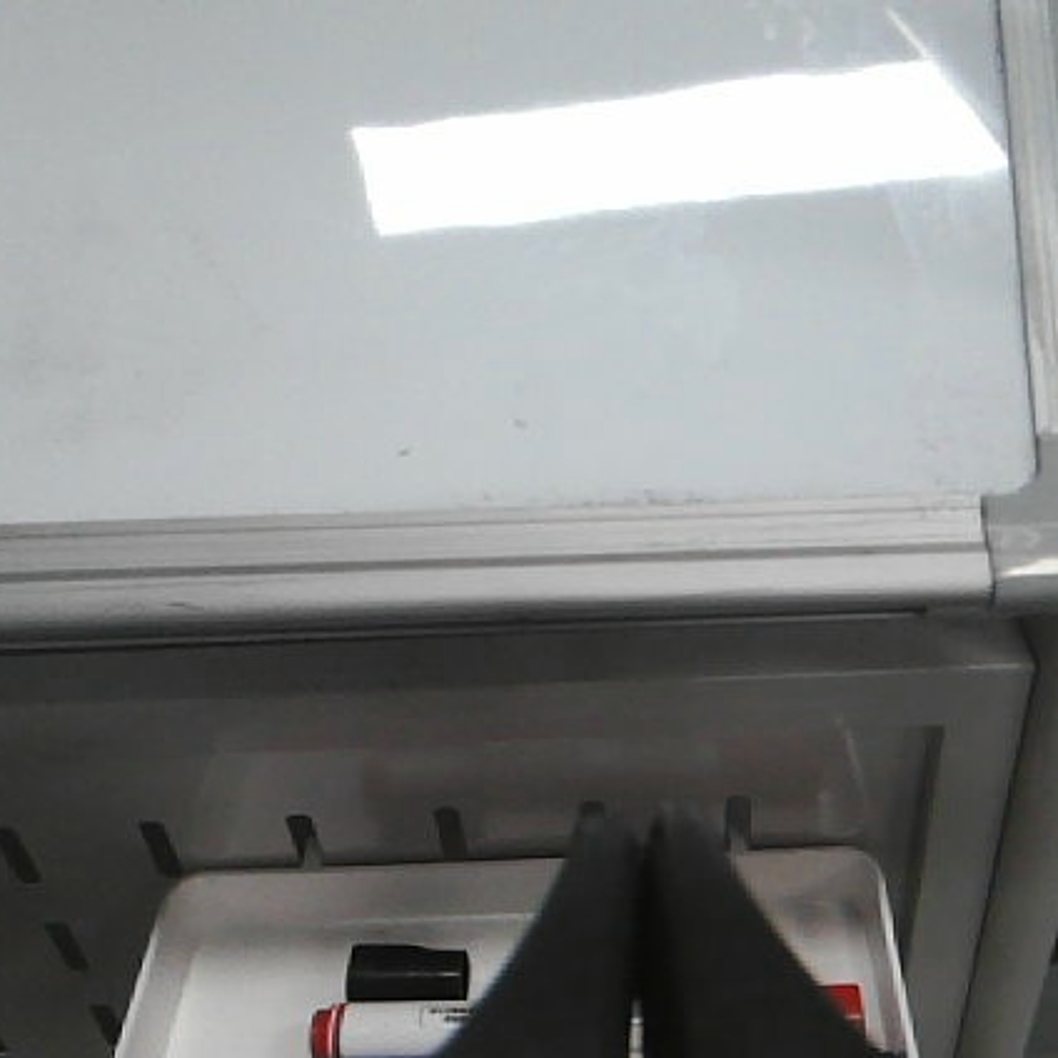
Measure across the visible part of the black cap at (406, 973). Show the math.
Real size ≈ 3.3 cm
Opposite edges: (348, 973), (467, 973)
Size in pixels = 467 − 348 = 119 px
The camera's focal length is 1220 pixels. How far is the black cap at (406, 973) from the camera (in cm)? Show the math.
Depth = focal length × real size ÷ size in pixels = 1220 × 3.3 ÷ 119 = 33.8 cm
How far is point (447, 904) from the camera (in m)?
0.35
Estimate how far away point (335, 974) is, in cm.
33.9
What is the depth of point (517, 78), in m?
0.24
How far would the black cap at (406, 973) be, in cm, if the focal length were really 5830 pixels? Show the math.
Depth = focal length × real size ÷ size in pixels = 5830 × 3.3 ÷ 119 = 161.7 cm
